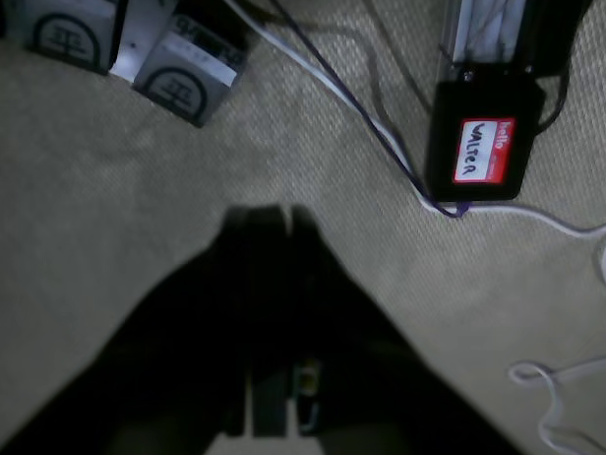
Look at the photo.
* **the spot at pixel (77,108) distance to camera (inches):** 21.8
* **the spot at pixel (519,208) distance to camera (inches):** 24.8
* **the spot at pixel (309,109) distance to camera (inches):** 21.9
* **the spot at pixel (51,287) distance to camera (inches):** 28.1
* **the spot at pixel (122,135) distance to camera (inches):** 22.5
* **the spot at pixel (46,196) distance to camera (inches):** 24.4
